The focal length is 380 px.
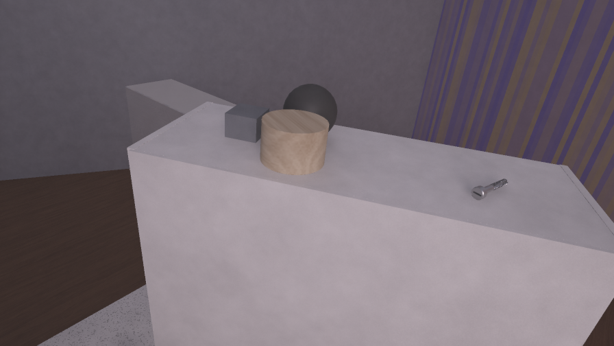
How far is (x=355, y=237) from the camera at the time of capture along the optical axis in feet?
1.063

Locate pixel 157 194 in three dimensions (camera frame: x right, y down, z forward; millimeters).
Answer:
(-141, 20, 359)

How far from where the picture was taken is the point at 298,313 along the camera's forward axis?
382 millimetres

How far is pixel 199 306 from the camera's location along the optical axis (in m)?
0.415

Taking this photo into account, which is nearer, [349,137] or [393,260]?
[393,260]

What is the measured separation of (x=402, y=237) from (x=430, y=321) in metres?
0.093

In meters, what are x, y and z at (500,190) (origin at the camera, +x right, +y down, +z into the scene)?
(0.174, 0.016, 0.343)

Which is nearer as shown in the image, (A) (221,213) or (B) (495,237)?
(B) (495,237)

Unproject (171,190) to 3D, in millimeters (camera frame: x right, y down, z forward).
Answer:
(-125, 16, 353)

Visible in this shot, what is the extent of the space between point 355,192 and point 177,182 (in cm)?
16.1

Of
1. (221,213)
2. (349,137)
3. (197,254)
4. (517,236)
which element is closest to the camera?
(517,236)

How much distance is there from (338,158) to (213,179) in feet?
0.394

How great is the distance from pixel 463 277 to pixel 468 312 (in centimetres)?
3.9

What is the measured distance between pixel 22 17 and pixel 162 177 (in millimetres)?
2662

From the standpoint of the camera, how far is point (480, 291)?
0.316 metres

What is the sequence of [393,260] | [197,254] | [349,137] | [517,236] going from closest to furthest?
[517,236] → [393,260] → [197,254] → [349,137]

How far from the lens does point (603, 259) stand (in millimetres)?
278

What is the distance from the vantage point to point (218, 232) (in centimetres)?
36.1

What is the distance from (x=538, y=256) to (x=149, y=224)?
34.5 cm

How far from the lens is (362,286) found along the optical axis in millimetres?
346

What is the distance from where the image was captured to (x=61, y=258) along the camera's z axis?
2.052m

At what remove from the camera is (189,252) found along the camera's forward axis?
15.06 inches

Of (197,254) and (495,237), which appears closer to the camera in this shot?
(495,237)
